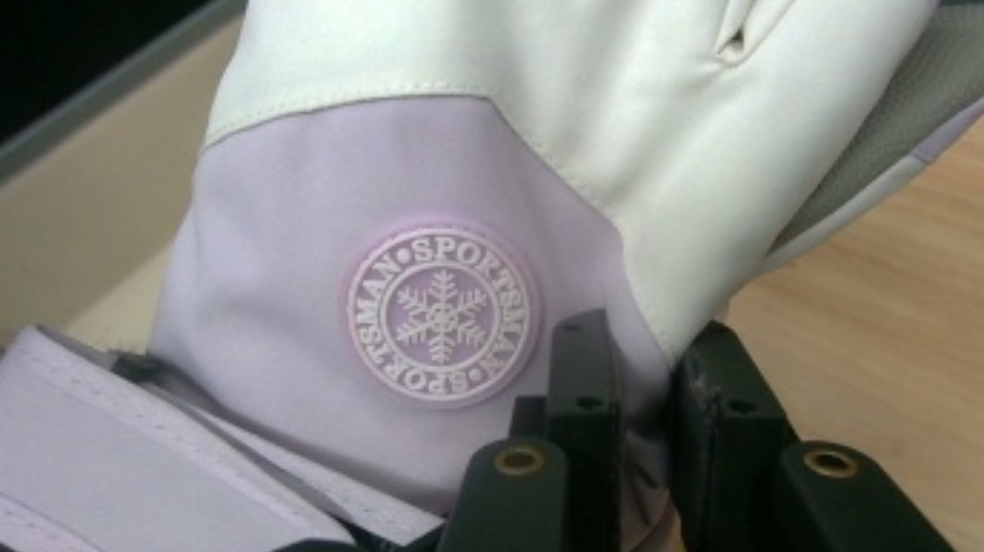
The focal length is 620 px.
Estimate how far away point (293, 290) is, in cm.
9.0
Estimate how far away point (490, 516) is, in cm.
6.1
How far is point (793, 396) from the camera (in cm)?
25.1
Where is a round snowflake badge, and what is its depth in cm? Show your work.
Position in the image: (436, 316)
Endpoints: (347, 314), (530, 314)
Apparent span = 530 - 347 = 183 px
True span: about 2.7 cm
Depth = focal length * true span / apparent span = 620 * 2.7 / 183 = 9.1 cm
